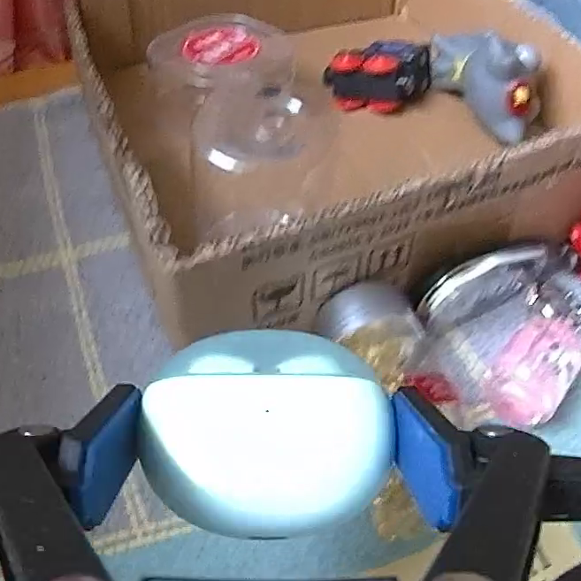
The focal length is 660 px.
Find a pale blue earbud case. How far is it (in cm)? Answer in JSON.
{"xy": [263, 437], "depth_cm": 12.7}
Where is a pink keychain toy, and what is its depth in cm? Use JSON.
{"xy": [529, 357], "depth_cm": 24.5}
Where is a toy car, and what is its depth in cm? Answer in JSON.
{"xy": [378, 79], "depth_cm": 35.5}
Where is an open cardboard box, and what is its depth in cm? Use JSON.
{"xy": [577, 145], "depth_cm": 26.2}
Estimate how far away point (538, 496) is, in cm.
7.9
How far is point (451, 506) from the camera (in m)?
0.098
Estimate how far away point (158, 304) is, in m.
0.262
